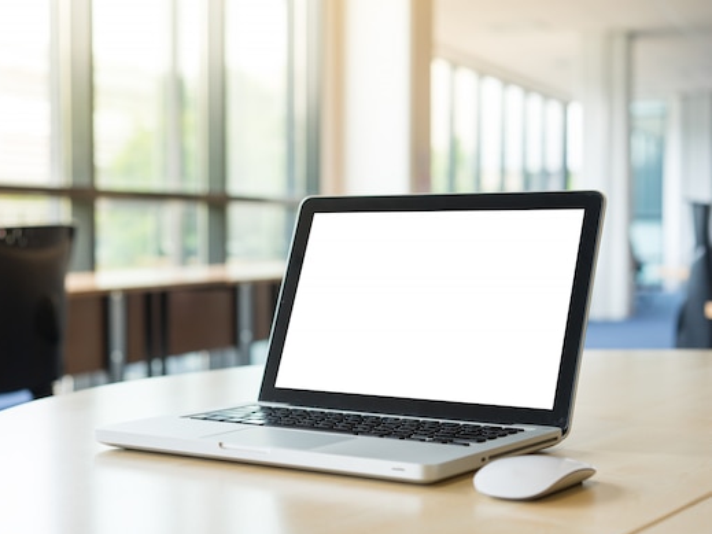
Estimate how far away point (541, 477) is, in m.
0.850
